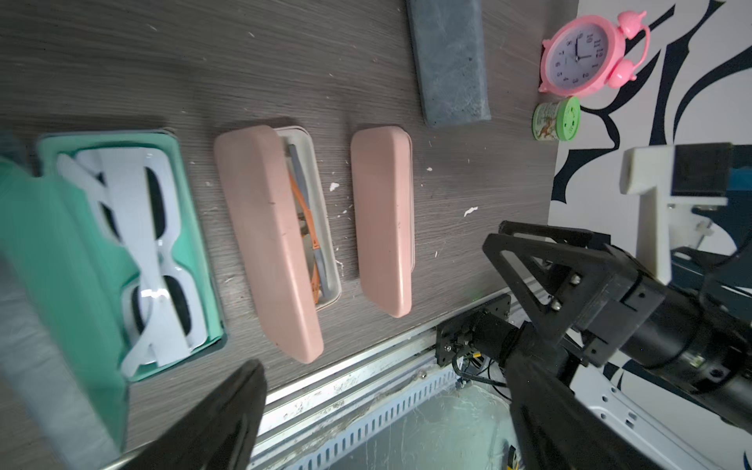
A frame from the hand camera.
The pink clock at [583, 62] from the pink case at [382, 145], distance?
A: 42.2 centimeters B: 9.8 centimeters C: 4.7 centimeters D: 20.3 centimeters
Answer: A
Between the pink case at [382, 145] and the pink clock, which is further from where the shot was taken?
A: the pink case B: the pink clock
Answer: B
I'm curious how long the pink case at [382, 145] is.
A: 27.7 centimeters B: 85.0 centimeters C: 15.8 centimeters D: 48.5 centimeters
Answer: C
